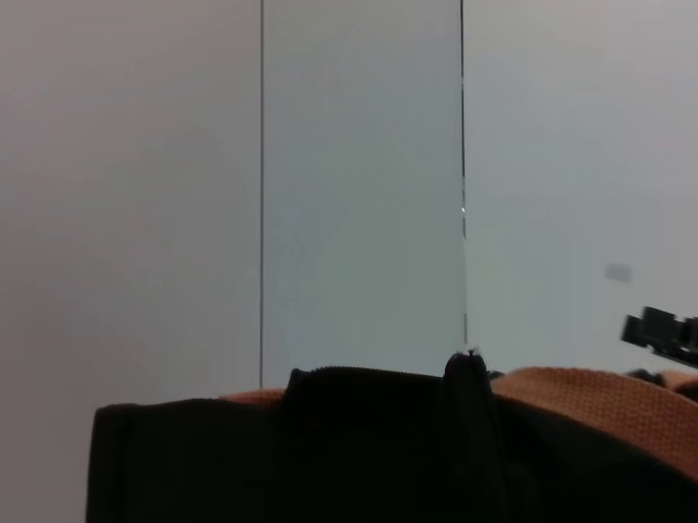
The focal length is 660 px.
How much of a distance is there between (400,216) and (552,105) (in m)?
0.26

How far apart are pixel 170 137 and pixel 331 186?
0.21 metres

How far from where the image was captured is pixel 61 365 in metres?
0.46

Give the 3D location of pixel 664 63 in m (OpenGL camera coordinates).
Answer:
(0.389, 0.243, -0.808)

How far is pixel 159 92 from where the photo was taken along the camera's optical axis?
1.724 feet

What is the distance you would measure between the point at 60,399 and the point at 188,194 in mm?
188

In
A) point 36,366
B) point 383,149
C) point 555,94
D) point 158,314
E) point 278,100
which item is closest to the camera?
point 36,366

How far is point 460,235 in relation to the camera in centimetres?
93.3

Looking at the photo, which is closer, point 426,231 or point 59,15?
point 59,15

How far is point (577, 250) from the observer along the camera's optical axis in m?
0.86

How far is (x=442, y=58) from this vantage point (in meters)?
0.89

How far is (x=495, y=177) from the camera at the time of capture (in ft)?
3.03

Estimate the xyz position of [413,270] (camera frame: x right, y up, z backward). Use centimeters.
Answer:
(9.1, -0.8, -83.6)

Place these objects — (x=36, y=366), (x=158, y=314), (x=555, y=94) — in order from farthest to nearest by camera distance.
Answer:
(x=555, y=94) > (x=158, y=314) > (x=36, y=366)

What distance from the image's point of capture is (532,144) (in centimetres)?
89.4

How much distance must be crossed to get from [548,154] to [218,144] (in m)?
0.49

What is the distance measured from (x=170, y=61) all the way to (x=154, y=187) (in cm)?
10.3

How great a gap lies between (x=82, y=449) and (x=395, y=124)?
50.6 cm

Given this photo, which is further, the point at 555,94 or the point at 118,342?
the point at 555,94

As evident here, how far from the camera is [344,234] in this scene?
0.72 metres

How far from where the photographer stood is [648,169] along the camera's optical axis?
81.7 centimetres

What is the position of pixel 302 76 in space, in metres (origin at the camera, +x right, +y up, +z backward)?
(-0.039, 0.187, -0.663)

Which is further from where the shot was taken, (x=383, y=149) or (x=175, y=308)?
(x=383, y=149)
